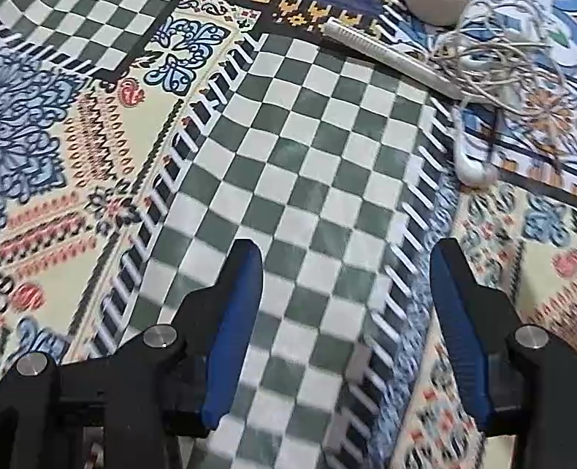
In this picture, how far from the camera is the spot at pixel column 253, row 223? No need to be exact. About 18 cm.
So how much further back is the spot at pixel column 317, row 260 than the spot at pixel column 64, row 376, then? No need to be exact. About 10 cm.
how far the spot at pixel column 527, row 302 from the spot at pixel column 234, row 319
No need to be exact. About 14 cm.
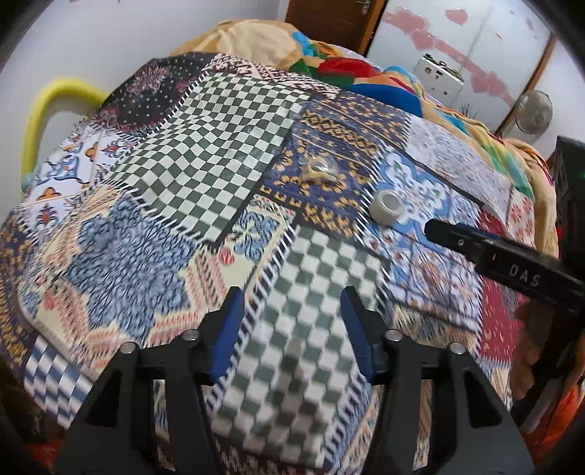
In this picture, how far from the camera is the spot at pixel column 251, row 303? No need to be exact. About 17 cm.
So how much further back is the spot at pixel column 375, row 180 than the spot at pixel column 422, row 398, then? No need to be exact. About 12 cm.
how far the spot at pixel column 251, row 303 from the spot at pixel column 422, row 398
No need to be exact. About 19 cm.
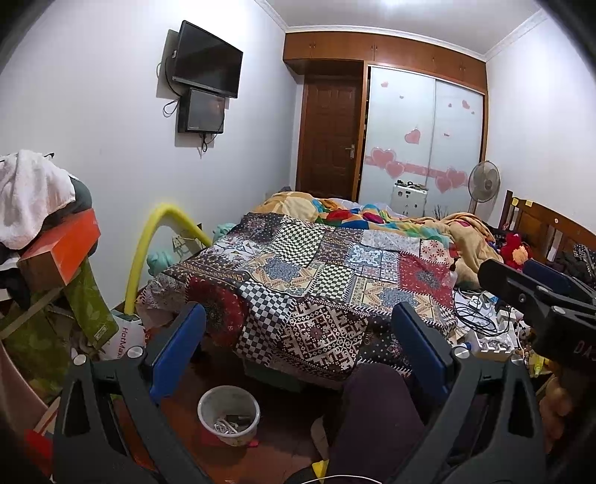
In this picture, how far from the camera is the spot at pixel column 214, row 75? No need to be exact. About 118 cm.
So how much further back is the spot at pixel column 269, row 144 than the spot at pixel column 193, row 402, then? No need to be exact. About 181 cm.
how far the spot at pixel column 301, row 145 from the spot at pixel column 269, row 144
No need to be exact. About 81 cm.
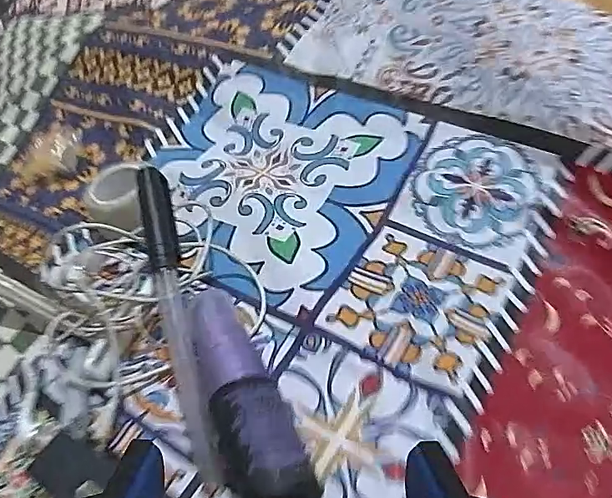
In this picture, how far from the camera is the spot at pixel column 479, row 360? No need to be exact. About 18 cm.
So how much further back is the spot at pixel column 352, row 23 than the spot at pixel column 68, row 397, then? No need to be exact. About 10 cm.
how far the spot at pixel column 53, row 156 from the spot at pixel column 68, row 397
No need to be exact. About 16 cm.
